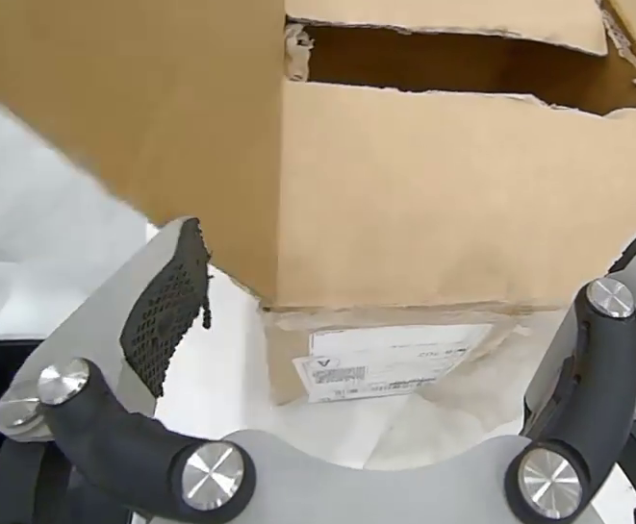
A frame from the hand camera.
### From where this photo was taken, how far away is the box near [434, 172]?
The camera is 21.3 cm from the box near [434, 172].

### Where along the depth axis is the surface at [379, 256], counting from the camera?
19.8 cm or so.

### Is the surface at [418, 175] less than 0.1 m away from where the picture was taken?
No.

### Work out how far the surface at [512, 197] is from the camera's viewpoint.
It's about 20.6 cm away.

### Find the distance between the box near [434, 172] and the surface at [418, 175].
That's roughly 0.8 cm.

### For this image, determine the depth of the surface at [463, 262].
Around 19.5 cm.

